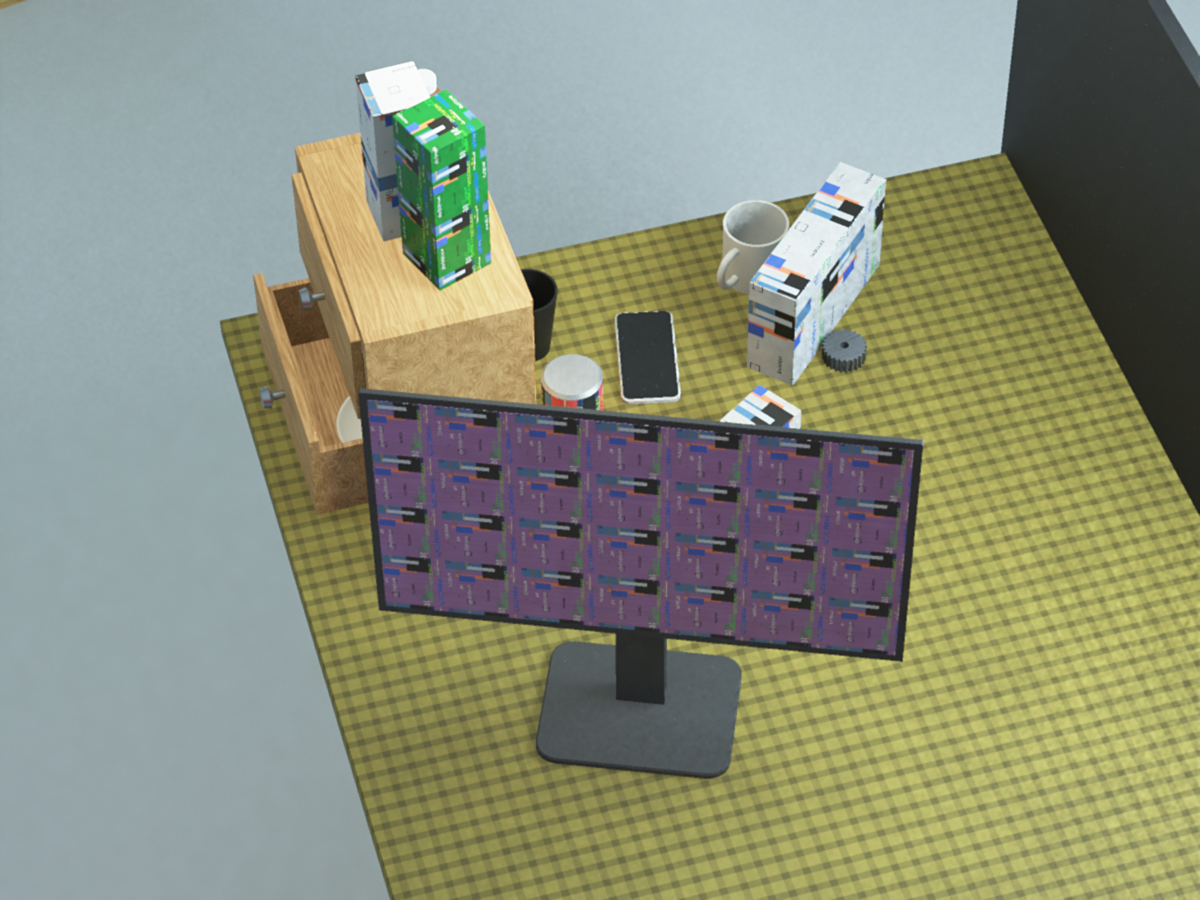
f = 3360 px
Estimate how far the phone @ (647, 357) lies from the spot at (1107, 72) in the physical scene.

approx. 0.66 m

Distance from camera: which is greater, the spot at (157, 341) or the box @ (442, 189)?

the spot at (157, 341)

Quick one: depth of the gear @ (844, 351)?

approx. 4.15 m

What's nearer the camera in this picture, the phone @ (647, 357) or the monitor @ (641, 554)?

the monitor

